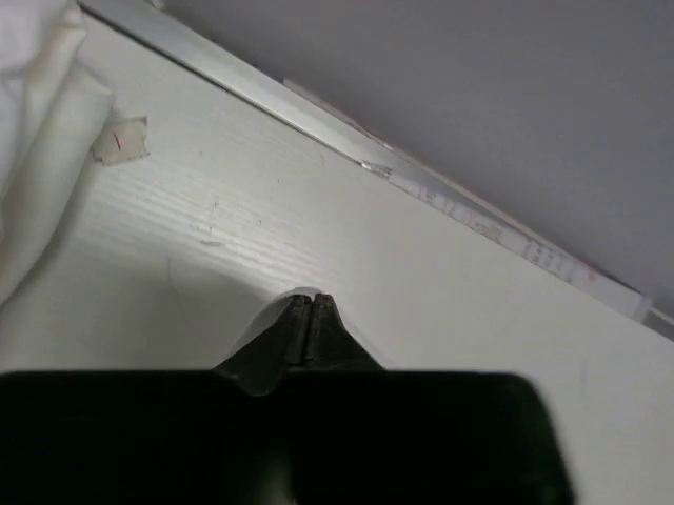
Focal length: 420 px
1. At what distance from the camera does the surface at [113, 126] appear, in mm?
Approx. 216 millimeters
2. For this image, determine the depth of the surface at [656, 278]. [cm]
Approx. 34.3 centimeters
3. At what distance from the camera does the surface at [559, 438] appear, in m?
Approx. 0.341 meters
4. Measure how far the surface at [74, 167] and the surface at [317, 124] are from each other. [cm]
Approx. 14.1 centimeters
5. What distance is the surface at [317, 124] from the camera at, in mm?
Approx. 264 millimeters
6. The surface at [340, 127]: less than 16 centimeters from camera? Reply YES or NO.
NO
